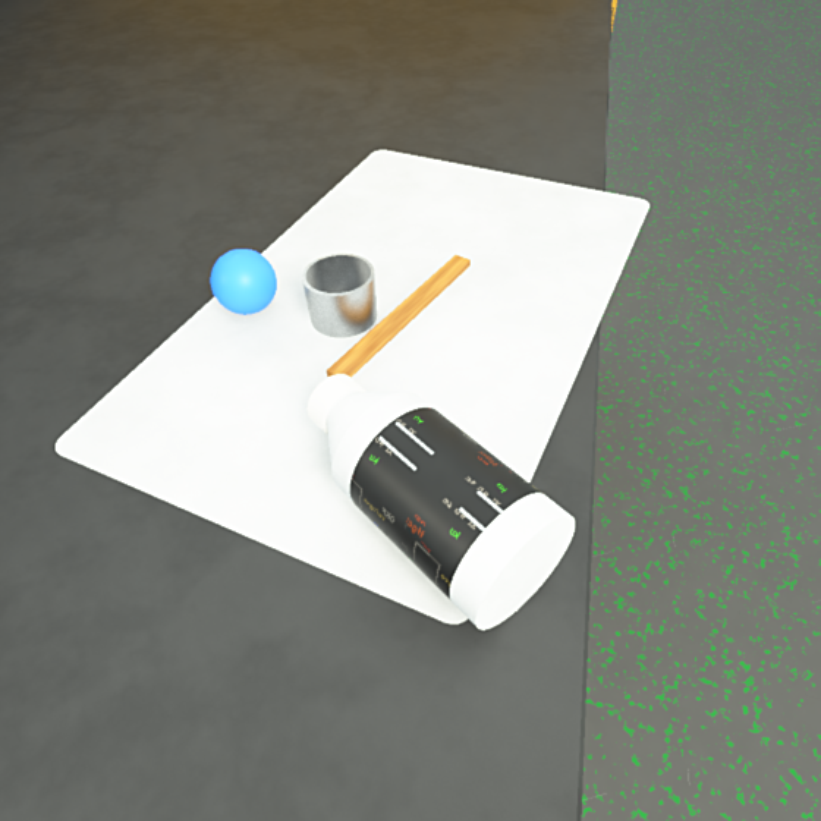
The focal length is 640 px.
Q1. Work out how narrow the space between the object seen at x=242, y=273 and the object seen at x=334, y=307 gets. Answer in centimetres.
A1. 2.1

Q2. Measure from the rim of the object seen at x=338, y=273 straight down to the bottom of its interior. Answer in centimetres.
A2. 3.1

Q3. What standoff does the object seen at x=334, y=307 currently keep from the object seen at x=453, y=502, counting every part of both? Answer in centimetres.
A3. 7.5

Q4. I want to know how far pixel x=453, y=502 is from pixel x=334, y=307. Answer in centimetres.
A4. 18.5

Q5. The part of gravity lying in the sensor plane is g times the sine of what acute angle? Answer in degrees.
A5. 43

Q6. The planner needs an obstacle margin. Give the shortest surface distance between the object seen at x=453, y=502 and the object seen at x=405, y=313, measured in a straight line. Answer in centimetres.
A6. 3.7

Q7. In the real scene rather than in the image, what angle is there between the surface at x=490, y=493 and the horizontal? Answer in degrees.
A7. 3

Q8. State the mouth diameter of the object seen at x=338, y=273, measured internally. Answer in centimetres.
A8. 4.1

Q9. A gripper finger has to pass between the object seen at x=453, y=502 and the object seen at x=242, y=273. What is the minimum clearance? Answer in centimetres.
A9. 11.3

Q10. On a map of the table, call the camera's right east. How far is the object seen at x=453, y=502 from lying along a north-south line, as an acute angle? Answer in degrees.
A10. 39

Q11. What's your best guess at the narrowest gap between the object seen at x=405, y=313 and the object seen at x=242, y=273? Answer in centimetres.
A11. 6.8

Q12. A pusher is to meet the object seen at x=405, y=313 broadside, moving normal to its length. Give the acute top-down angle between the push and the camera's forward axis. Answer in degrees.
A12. 55

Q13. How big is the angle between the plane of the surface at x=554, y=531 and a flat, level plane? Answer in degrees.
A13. 90

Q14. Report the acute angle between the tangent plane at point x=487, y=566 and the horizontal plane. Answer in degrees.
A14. 42

